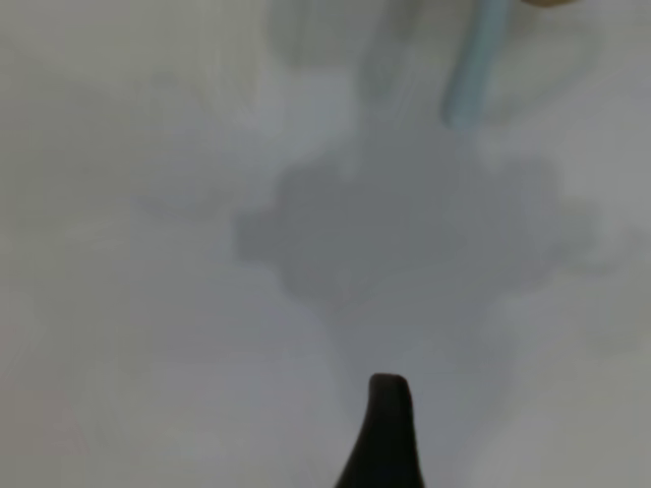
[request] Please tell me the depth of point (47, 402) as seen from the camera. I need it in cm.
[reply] 28.1 cm
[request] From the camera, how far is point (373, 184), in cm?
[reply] 27.5 cm
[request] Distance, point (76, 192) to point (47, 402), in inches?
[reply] 3.8 in
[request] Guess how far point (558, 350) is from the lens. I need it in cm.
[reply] 30.0 cm
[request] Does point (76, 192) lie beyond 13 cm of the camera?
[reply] Yep
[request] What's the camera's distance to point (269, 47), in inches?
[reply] 10.2 in
